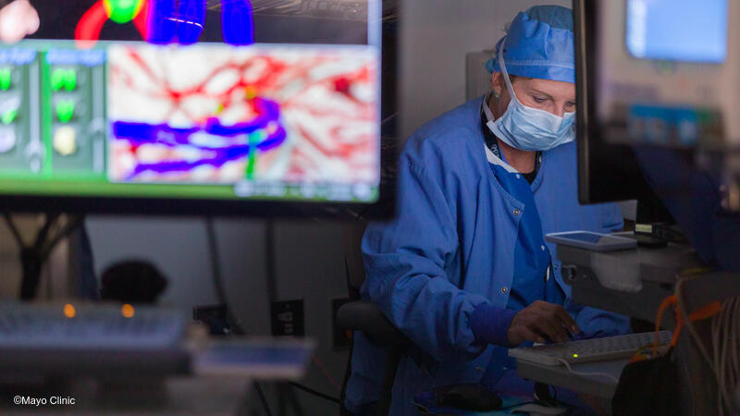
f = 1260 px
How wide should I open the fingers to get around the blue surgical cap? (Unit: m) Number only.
0.21
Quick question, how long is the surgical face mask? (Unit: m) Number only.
0.20
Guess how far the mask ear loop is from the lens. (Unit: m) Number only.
2.93
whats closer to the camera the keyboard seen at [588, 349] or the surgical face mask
keyboard
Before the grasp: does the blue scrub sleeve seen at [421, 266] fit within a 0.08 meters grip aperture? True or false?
false
